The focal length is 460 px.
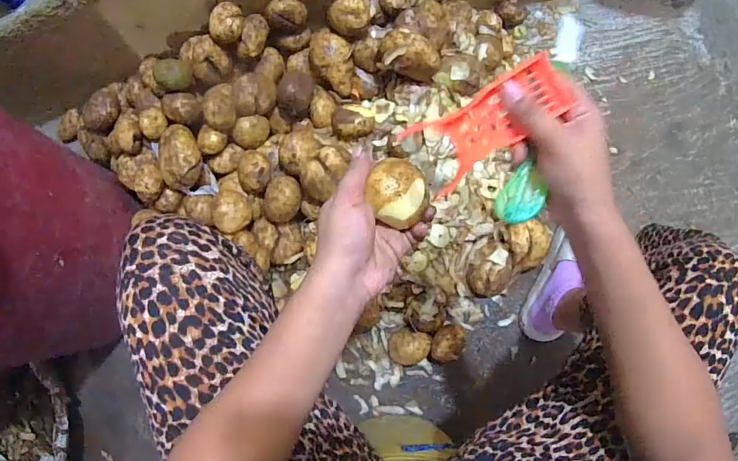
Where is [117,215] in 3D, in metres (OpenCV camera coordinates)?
(-0.403, -0.018, 0.657)

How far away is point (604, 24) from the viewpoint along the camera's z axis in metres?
0.790

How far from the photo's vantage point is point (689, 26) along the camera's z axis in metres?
0.744

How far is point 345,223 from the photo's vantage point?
1.096 feet

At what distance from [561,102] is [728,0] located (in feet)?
3.057

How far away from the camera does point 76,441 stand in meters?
0.732

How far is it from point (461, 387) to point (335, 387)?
0.220 metres

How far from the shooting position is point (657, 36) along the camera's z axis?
761 millimetres

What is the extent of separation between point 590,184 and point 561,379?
0.209m

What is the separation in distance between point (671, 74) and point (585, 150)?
2.375ft

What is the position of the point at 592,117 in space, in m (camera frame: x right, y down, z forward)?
(0.161, -0.078, 0.293)

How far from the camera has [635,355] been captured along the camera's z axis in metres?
0.276

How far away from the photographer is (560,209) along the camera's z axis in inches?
11.90

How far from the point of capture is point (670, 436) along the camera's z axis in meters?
0.240

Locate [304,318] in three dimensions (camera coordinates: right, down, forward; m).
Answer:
(-0.045, 0.062, 0.316)

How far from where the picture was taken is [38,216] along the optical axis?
456 millimetres
